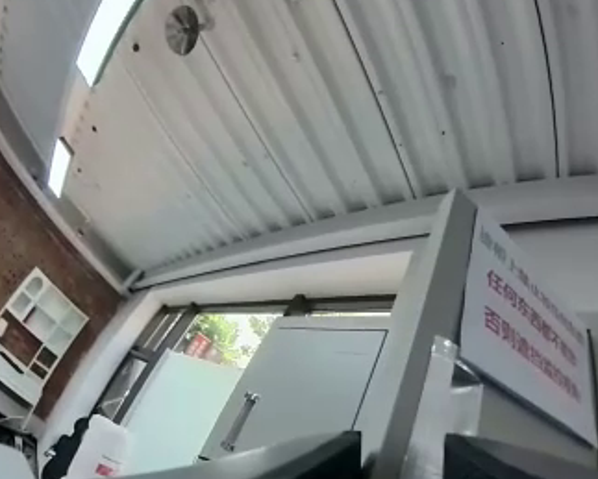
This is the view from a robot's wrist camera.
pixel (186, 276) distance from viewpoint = 3063 mm.
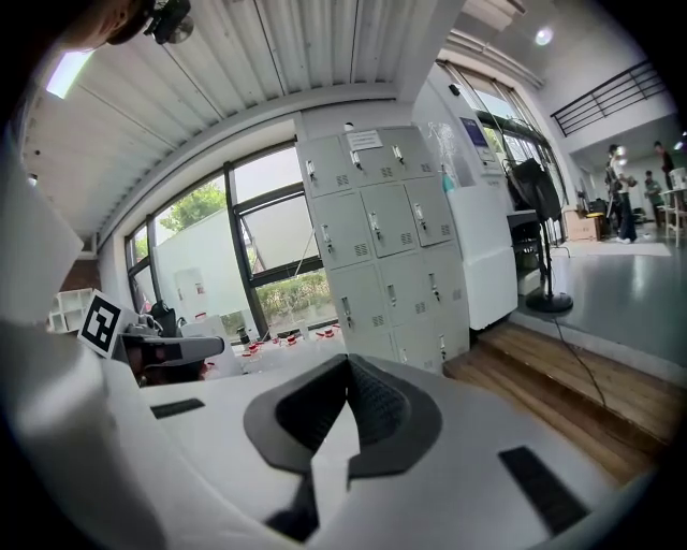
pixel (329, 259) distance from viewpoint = 941 mm.
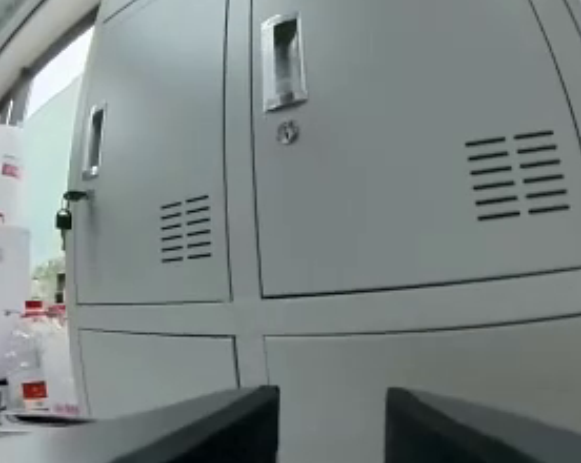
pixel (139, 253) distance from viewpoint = 331 mm.
